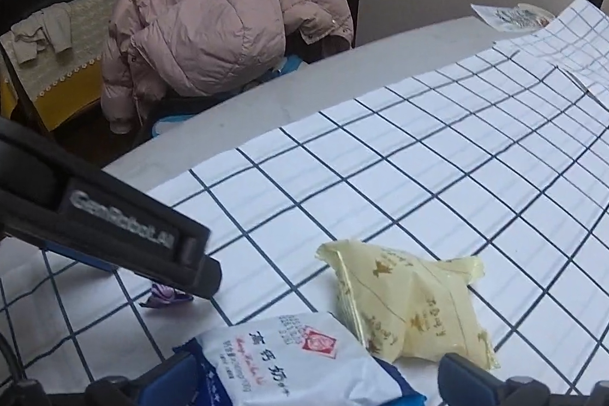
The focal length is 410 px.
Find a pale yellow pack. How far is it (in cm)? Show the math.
Pixel: (402, 303)
Endpoints: (402, 356), (411, 254)
Span in the image = √((411 − 402)² + (356 − 254)²) = 102 px
True span ≈ 4.5 cm
Distance from the camera = focal length × true span / span in the image = 410 × 4.5 / 102 = 18.1 cm
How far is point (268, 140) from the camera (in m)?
0.29
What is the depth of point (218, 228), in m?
0.24
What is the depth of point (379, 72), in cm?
36.2
